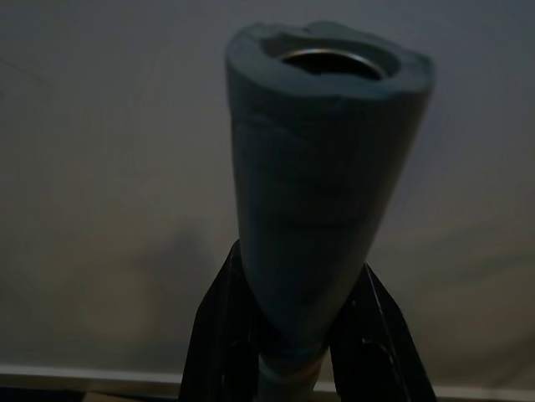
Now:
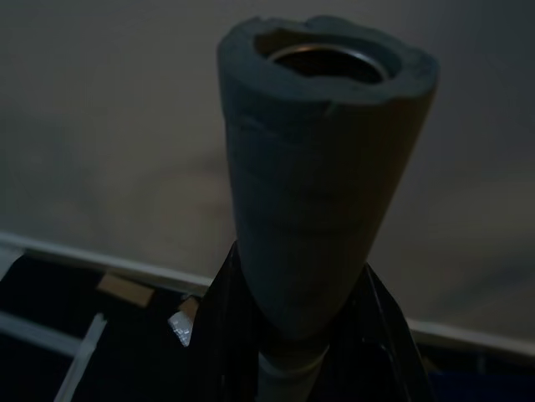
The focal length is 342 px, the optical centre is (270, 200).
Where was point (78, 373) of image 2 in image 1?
out of view
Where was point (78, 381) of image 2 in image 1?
out of view
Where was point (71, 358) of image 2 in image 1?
out of view
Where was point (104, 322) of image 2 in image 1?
out of view
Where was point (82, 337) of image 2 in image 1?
out of view
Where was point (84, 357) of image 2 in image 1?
out of view
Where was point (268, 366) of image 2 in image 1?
on the gripper
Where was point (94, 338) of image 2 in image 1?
out of view
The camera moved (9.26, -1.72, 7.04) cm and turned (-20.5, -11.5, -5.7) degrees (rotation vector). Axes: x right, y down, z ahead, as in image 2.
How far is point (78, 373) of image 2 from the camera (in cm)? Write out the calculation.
In image 1: out of view, so can't triangulate
Depth by eye ~ 66.1 cm
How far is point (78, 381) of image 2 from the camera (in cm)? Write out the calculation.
In image 1: out of view, so can't triangulate
Depth by eye ~ 65.5 cm
